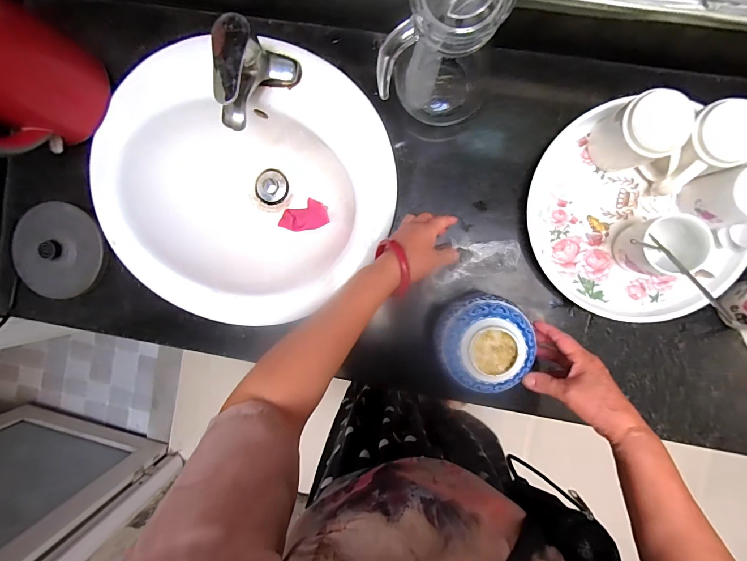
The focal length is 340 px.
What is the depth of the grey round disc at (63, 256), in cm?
56.5
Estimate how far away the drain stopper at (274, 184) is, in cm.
67.6
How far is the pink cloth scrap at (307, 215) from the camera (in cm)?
65.5
